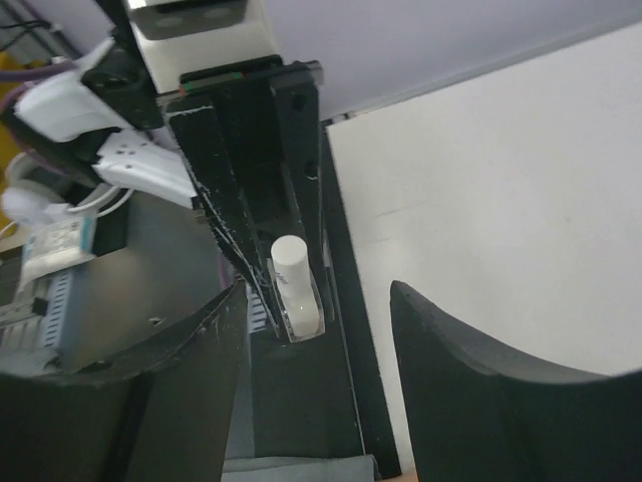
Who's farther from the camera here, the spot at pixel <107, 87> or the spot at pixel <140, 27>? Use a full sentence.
Comparing how far the spot at pixel <107, 87> and the spot at pixel <140, 27> are from the camera, the farther is the spot at pixel <107, 87>.
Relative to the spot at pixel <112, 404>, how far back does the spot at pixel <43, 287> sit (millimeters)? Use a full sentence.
The distance from the camera to the spot at pixel <43, 287> exceeds that to the spot at pixel <112, 404> by 641mm.
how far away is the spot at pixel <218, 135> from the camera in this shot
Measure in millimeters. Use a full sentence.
The distance from the camera to the spot at pixel <218, 135> is 179mm.
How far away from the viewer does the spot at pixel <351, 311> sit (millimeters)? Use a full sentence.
Measured from the camera, the spot at pixel <351, 311> is 514mm away.
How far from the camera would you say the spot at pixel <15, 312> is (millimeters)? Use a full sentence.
The spot at pixel <15, 312> is at a depth of 668mm.
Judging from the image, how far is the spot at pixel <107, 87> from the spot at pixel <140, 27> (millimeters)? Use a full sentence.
Taking depth into account, the spot at pixel <107, 87> and the spot at pixel <140, 27> are 149mm apart.
